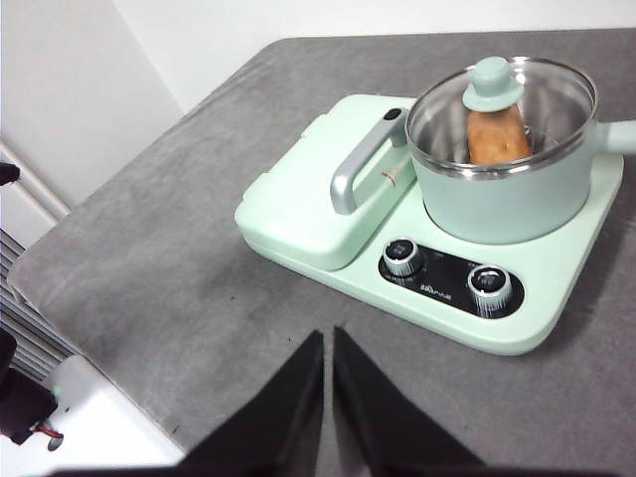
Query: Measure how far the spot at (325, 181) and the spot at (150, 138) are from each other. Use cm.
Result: I'd say 130.9 cm.
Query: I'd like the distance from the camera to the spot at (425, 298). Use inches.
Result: About 15.6 in from the camera.
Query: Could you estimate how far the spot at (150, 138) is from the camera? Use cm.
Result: 161.5 cm.
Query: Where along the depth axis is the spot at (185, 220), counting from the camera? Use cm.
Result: Roughly 71.0 cm.
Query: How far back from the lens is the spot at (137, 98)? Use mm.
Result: That's 1538 mm.
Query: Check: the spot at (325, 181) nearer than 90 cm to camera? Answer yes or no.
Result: yes
